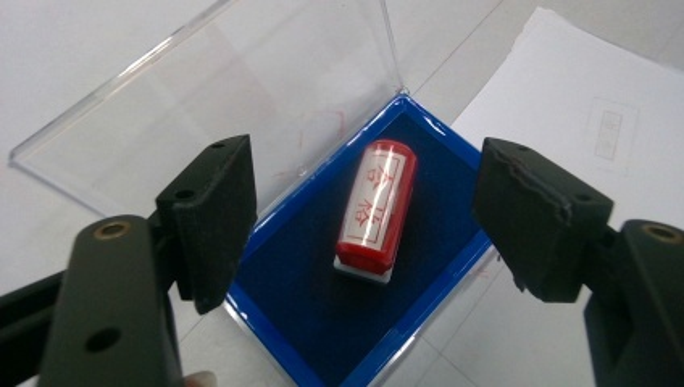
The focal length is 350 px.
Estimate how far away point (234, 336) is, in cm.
16.3
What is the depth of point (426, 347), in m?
0.158
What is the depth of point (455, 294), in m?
0.164
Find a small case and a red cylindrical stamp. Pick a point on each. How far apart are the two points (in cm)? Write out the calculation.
Small case: pixel (323, 315), depth ≈ 15.0 cm
Red cylindrical stamp: pixel (375, 210), depth ≈ 13.9 cm
Difference across the image ≈ 5.0 cm
Depth difference = 15.0 - 13.9 = 1.1 cm
Total distance = sqrt(difference across the image^2 + depth difference^2) = sqrt(5.0^2 + 1.1^2) = 5.1 cm
